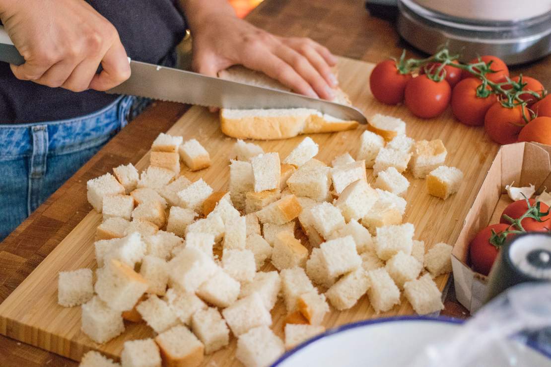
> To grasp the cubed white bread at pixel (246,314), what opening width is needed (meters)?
0.019m
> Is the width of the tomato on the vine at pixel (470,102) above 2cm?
Yep
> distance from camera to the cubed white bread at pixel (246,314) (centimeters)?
51.3cm
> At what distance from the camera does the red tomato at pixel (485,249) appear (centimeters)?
53.1cm
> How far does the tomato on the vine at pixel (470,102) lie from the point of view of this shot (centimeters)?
68.2cm
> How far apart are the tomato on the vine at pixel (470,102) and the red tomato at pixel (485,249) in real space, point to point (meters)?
0.186m
